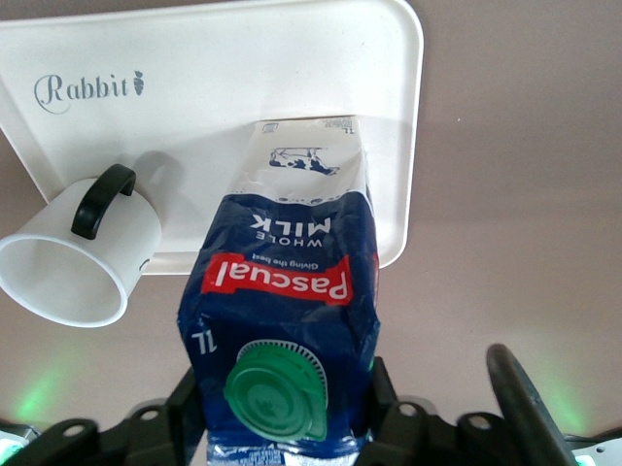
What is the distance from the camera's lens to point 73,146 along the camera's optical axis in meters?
0.298

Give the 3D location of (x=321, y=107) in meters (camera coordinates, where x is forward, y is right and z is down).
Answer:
(0.265, 0.006, -0.090)

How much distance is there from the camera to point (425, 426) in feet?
0.346

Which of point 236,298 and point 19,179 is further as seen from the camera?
point 19,179

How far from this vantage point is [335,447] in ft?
0.442

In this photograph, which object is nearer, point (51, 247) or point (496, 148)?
point (496, 148)

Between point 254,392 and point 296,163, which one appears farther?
point 296,163

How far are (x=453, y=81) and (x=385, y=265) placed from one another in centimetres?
16.4

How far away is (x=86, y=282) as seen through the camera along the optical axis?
31.0 centimetres

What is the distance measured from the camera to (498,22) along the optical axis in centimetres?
23.0

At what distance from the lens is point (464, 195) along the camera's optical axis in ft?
1.006

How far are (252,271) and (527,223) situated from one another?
273 millimetres

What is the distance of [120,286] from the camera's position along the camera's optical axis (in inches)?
10.65

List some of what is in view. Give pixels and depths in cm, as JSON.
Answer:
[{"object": "milk", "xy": [282, 282], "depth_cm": 13.8}]

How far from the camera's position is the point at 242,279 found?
138mm

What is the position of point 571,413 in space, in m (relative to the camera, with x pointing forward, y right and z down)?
(0.500, 0.347, 0.240)

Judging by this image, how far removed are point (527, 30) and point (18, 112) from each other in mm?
362

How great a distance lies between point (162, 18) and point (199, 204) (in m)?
0.142
